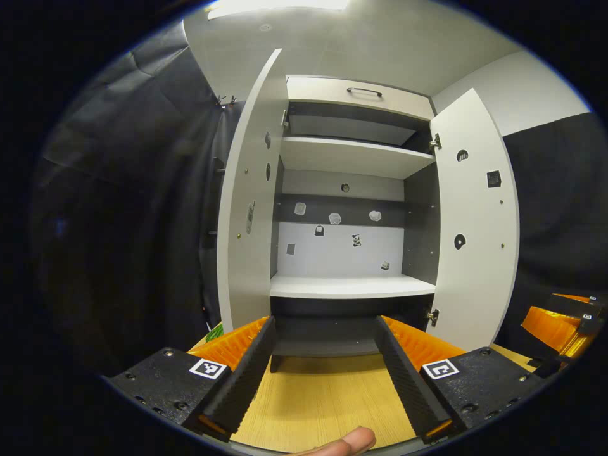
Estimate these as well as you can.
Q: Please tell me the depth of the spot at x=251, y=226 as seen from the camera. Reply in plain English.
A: The z-distance from the camera to the spot at x=251, y=226 is 32.3 cm.
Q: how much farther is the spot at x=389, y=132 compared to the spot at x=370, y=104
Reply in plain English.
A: The spot at x=389, y=132 sits deeper in the scene than the spot at x=370, y=104, by 15.9 cm.
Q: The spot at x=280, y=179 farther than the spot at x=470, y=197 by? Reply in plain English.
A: The depth of the spot at x=280, y=179 exceeds that of the spot at x=470, y=197 by 32.2 cm.
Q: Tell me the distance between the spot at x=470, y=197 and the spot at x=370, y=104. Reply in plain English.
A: The spot at x=470, y=197 and the spot at x=370, y=104 sit about 40.3 cm from each other.
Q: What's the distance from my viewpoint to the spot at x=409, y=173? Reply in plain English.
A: The distance between the lens and the spot at x=409, y=173 is 64.4 cm.
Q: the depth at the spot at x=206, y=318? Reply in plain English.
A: The range from the camera to the spot at x=206, y=318 is 86.9 cm.
